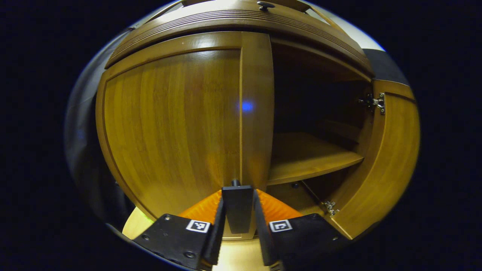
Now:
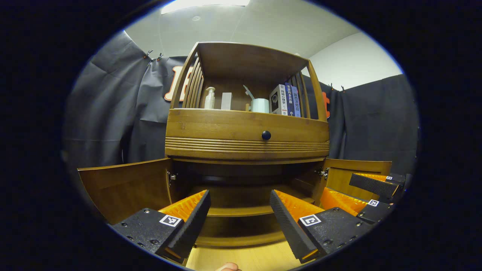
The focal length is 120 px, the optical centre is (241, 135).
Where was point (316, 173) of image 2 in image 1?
[363, 104]
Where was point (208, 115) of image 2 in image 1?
out of view
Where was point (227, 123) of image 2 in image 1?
out of view
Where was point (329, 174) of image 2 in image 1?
[386, 105]
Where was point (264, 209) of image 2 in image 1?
[285, 168]
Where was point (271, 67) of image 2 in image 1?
out of view
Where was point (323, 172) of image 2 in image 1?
[376, 101]
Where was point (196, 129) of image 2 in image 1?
out of view
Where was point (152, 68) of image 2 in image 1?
out of view
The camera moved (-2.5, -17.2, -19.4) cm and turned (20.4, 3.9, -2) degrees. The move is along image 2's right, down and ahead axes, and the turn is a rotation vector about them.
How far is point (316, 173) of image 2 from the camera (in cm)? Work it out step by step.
In image 1: (363, 104)
Lens distortion: too large to triangulate
Depth ≈ 37.7 cm
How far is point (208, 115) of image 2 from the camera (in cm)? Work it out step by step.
In image 1: out of view, so can't triangulate
Depth ≈ 29.8 cm
